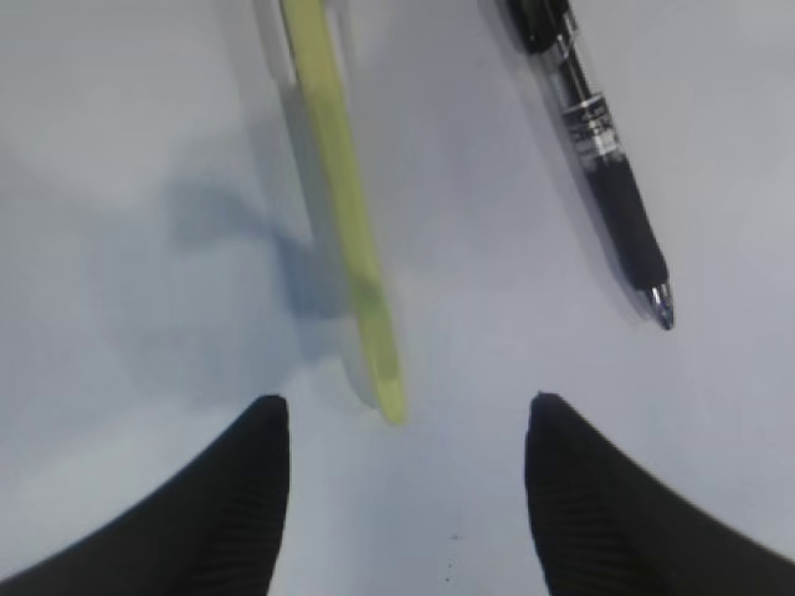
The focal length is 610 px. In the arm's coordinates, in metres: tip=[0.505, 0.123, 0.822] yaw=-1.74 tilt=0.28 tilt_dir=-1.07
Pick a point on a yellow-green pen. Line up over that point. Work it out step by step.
Yellow-green pen: pixel (368, 311)
Where the gripper would land: (371, 365)
Gap right in the picture ~ -0.001 m
Gap up in the picture ~ 0.015 m
Picture right, in the arm's axes = (cos(yaw), sin(yaw)) = (cos(-1.74), sin(-1.74)) = (-0.168, -0.986)
Picture up, in the arm's axes = (-sin(yaw), cos(yaw)) = (0.986, -0.168)
Move = gap right * picture right + gap up * picture up = -0.001 * (-0.168, -0.986) + 0.015 * (0.986, -0.168) = (0.015, -0.002) m
Target = tip + move = (0.505, 0.123) + (0.015, -0.002) = (0.520, 0.121) m
Length of the move = sqrt(0.015**2 + (-0.002)**2) = 0.015 m
Lined up to begin with (within 0.02 m)? 0.015 < 0.02, so yes
